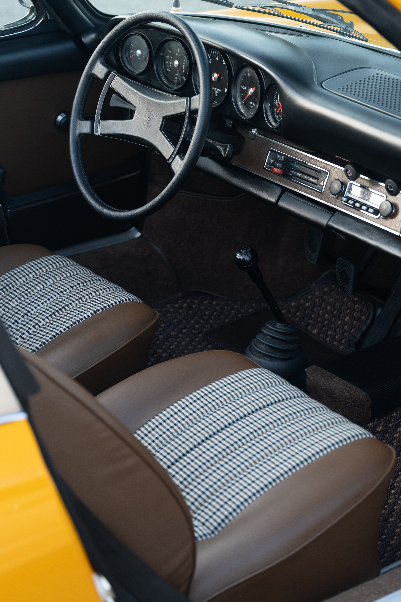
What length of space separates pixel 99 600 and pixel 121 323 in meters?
1.20

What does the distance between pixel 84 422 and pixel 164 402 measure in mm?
695

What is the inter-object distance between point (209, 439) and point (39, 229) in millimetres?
1405

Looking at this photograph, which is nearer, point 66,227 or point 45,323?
point 45,323

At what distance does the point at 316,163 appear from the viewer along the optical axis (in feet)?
7.57

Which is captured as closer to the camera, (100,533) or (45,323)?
(100,533)

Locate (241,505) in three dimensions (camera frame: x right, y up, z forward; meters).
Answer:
(0.08, -0.39, 1.54)

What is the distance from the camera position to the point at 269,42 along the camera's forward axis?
2.43 metres

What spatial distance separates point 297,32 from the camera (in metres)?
2.46

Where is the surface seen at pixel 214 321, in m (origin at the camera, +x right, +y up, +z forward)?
(0.05, -0.08, 3.03)

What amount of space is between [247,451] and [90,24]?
5.64 feet

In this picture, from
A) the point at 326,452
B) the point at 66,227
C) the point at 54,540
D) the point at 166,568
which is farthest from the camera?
the point at 66,227

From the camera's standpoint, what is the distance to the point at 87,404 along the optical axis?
111 centimetres

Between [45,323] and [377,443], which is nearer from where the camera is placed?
[377,443]

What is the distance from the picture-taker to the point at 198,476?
1.60 m

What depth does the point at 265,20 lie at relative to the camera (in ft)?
8.31

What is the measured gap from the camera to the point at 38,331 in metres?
2.12

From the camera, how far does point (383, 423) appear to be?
244 cm

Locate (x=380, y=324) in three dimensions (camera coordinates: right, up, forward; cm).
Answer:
(62, -8, 277)

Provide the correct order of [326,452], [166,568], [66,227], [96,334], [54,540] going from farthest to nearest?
[66,227] → [96,334] → [326,452] → [166,568] → [54,540]

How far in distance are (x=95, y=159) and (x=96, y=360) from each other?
1071 mm

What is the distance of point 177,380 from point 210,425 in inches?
6.6

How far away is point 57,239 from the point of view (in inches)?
114
